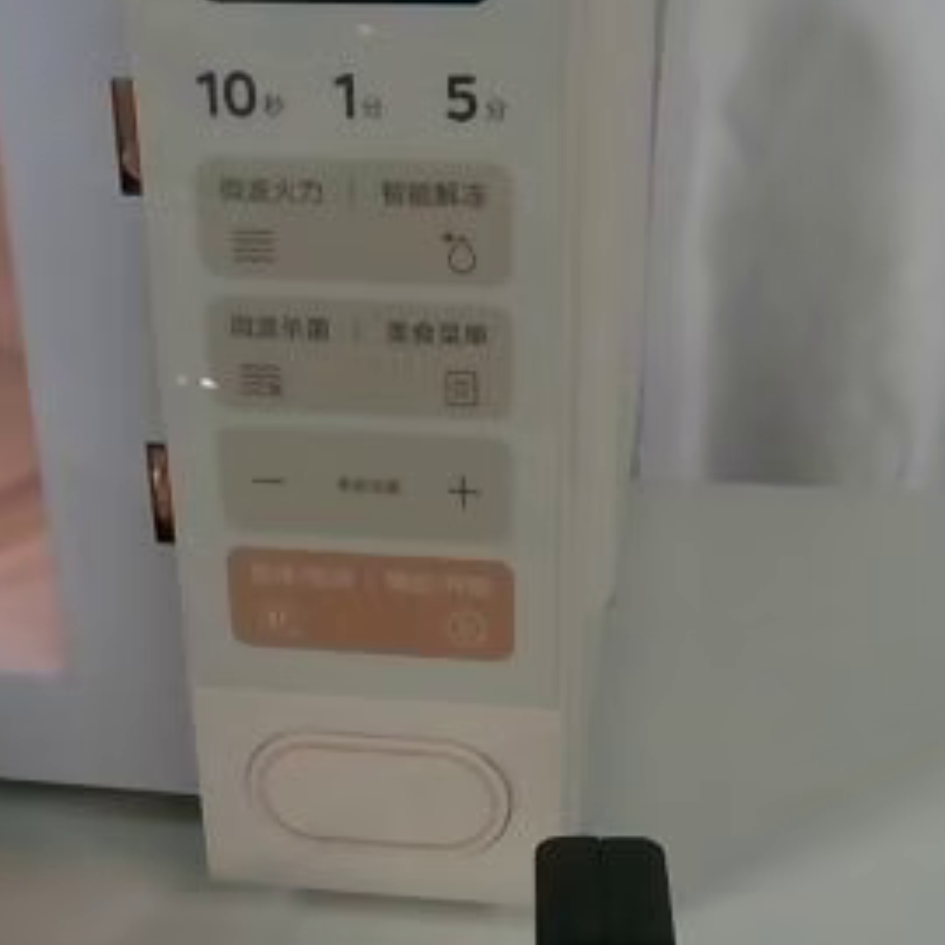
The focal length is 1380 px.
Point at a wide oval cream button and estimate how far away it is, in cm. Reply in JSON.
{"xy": [334, 789], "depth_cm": 29.8}
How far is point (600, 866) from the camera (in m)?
0.157
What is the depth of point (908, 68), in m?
0.567
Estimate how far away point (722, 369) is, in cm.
62.0
